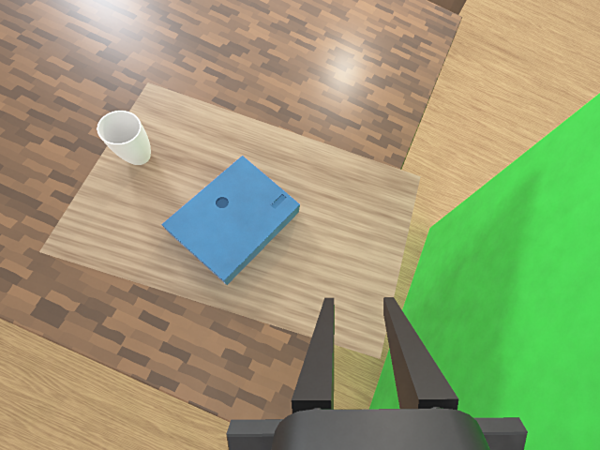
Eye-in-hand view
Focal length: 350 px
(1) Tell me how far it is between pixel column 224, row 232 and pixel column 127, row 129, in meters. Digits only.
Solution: 0.192
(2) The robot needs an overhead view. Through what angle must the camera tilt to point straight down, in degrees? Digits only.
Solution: 20
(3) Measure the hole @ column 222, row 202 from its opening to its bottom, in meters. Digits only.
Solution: 0.007
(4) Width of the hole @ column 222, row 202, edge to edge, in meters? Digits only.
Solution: 0.016
